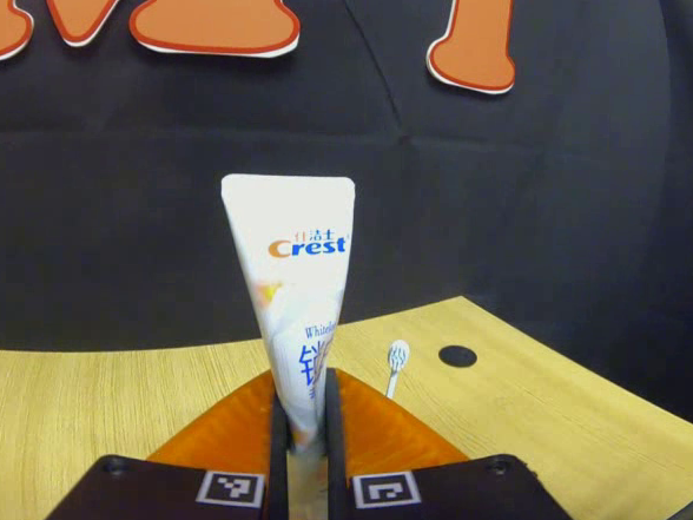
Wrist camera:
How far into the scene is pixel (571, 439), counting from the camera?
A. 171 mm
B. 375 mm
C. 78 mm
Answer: B
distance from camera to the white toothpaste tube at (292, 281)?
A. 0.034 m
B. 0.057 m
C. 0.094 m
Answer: C
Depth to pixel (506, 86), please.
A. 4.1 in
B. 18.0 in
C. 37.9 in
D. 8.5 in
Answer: B
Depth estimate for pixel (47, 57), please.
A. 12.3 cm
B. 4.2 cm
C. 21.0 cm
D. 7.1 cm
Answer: C
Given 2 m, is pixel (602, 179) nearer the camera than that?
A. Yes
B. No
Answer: A
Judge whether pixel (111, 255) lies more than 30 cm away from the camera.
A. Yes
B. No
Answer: A
